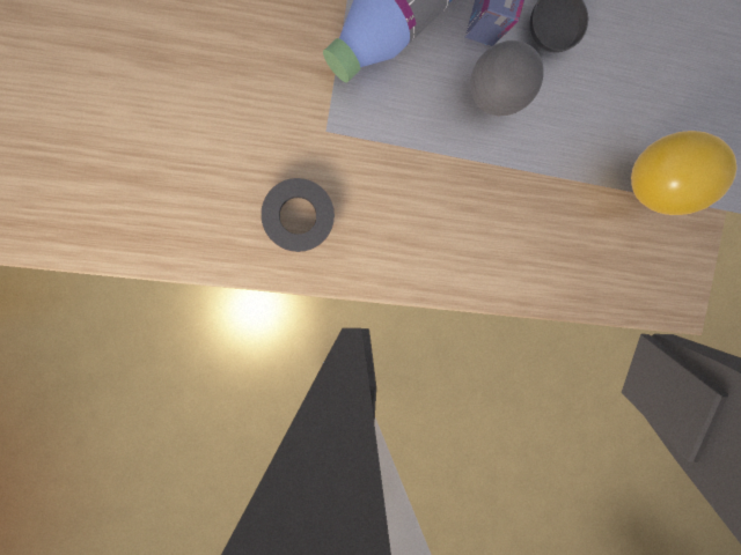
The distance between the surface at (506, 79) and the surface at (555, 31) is 104 millimeters.
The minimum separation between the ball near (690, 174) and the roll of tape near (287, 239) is 267 millimeters.
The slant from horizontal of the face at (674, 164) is 51°.
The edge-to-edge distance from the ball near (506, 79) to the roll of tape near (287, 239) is 147 millimeters.
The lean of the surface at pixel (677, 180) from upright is 41°.
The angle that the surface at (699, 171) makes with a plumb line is 66°.
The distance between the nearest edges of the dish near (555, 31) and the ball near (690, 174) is 109 millimeters.
